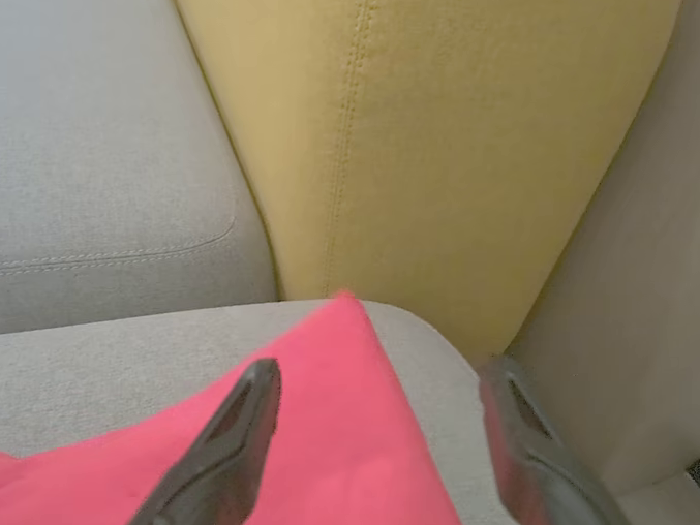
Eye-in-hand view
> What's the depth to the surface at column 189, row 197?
503 mm
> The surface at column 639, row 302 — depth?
503 mm
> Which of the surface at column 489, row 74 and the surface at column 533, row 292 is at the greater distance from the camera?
the surface at column 533, row 292
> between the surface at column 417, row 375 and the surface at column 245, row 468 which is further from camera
the surface at column 417, row 375
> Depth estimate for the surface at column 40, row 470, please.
225 mm
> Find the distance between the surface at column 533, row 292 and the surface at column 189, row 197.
384 mm
